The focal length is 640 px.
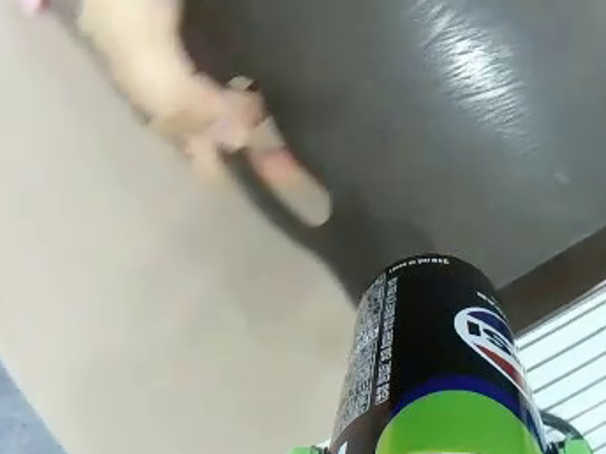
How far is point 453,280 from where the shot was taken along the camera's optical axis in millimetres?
190

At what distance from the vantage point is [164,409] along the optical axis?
599 millimetres

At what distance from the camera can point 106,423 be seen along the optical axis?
611 mm

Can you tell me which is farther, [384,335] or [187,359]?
[187,359]

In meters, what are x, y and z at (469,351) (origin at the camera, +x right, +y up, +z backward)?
(0.040, -0.029, -0.146)

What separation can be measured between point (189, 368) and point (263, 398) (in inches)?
2.97

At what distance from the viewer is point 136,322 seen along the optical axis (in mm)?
582

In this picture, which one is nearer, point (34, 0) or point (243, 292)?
point (34, 0)

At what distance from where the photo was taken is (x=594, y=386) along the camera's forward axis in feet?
2.283

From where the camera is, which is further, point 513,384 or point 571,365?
point 571,365

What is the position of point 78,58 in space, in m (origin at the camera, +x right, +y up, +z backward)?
(-0.201, 0.153, -0.537)

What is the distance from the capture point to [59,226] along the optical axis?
571 mm

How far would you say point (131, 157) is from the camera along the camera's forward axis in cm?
55.0

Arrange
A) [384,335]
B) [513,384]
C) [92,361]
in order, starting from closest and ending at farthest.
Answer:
[513,384], [384,335], [92,361]

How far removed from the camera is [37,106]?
55.0cm

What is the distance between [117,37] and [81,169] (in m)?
0.345

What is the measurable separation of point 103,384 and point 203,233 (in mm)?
192

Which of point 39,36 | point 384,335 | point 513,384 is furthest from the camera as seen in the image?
point 39,36

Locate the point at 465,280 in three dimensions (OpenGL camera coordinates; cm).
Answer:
(5.0, -1.6, -19.2)

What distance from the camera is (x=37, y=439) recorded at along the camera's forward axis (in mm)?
1656

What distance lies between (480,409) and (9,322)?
58.9 centimetres

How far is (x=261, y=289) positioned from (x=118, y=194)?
0.507 feet

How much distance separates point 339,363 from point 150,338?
17.9cm
